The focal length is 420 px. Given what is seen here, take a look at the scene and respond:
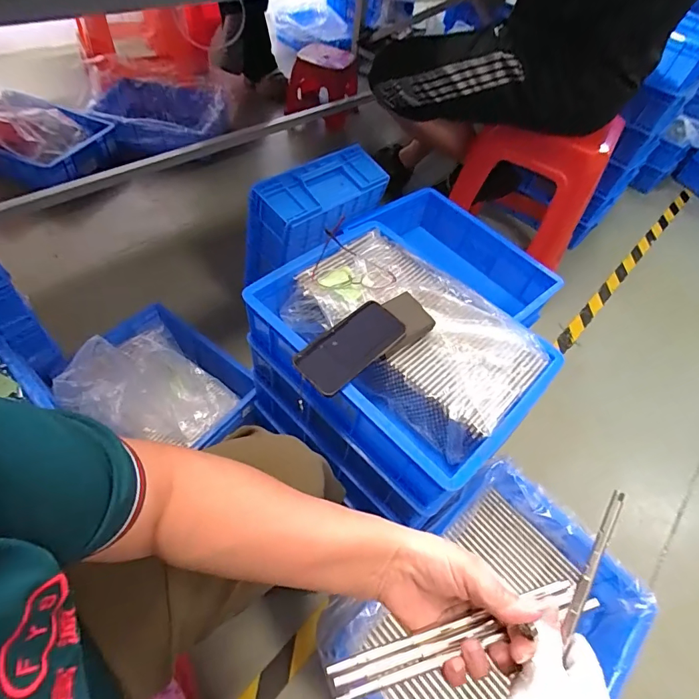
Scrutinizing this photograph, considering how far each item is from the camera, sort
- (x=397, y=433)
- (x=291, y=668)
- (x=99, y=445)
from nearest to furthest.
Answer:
(x=99, y=445) < (x=397, y=433) < (x=291, y=668)

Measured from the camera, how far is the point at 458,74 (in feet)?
2.94

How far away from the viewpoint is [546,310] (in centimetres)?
124.3

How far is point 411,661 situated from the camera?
1.054ft

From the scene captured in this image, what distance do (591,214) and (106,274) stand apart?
155.0cm

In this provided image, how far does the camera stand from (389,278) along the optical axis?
0.69m

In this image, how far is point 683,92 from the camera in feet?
3.63

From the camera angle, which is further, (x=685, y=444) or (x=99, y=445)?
(x=685, y=444)

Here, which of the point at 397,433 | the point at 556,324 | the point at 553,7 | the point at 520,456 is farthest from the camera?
the point at 556,324

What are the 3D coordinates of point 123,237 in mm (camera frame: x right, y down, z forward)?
(-650, -323, 1206)

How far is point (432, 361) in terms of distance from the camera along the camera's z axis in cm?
62.0

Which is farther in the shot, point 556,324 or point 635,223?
point 635,223

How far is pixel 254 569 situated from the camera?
33.6 centimetres

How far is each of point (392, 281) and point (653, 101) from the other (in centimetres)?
102.5

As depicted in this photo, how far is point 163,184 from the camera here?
124.0cm

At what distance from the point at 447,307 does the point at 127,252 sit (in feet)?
3.31

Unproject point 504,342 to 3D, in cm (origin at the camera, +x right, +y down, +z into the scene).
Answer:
(23.7, -1.1, 63.8)

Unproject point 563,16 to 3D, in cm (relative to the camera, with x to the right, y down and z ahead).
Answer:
(39.9, -62.2, 78.2)

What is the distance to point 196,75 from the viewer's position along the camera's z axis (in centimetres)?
158.0

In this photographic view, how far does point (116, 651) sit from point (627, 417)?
118.7 centimetres

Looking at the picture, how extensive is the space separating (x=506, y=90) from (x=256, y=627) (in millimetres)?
1141

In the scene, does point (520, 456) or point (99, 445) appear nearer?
point (99, 445)

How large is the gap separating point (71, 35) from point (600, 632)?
2071 mm
